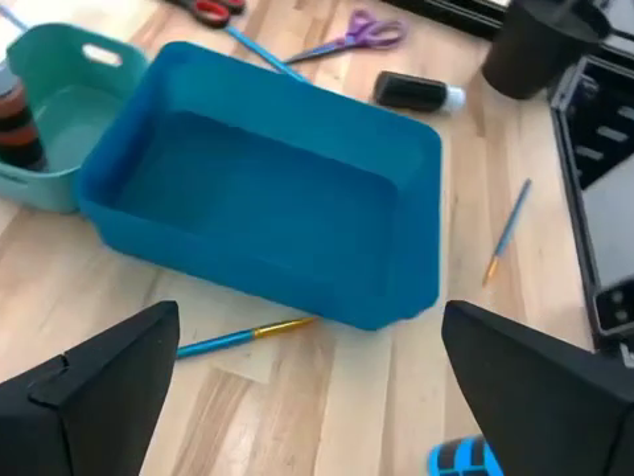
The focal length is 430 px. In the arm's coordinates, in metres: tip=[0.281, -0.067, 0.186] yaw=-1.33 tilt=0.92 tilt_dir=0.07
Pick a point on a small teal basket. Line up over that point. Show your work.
Small teal basket: pixel (74, 132)
Where the gripper would land: (222, 430)
Error right in the picture ≈ -0.146 m
Error up in the picture ≈ 0.233 m
Picture right, in the arm's axes = (cos(yaw), sin(yaw)) = (cos(-1.33), sin(-1.33)) = (0.238, -0.971)
Picture up, in the arm's axes = (-sin(yaw), cos(yaw)) = (0.971, 0.238)
Move = error right × picture right + error up × picture up = -0.146 × (0.238, -0.971) + 0.233 × (0.971, 0.238) = (0.191, 0.197) m
Target = tip + move = (0.281, -0.067) + (0.191, 0.197) = (0.472, 0.130) m
Length of the move = √(0.191² + 0.197²) = 0.274 m
Already lined up (within 0.02 m)? 0.274 ≥ 0.02, so no
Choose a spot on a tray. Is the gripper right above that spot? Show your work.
Tray: pixel (271, 198)
Where the gripper would land: (222, 430)
Error right in the picture ≈ 0.031 m
Error up in the picture ≈ 0.193 m
Picture right, in the arm's axes = (cos(yaw), sin(yaw)) = (cos(-1.33), sin(-1.33)) = (0.238, -0.971)
Picture up, in the arm's axes = (-sin(yaw), cos(yaw)) = (0.971, 0.238)
Move = error right × picture right + error up × picture up = 0.031 × (0.238, -0.971) + 0.193 × (0.971, 0.238) = (0.195, 0.016) m
Target = tip + move = (0.281, -0.067) + (0.195, 0.016) = (0.476, -0.051) m
Length of the move = √(0.195² + 0.016²) = 0.196 m
Lined up (within 0.02 m)? 0.196 ≥ 0.02, so no
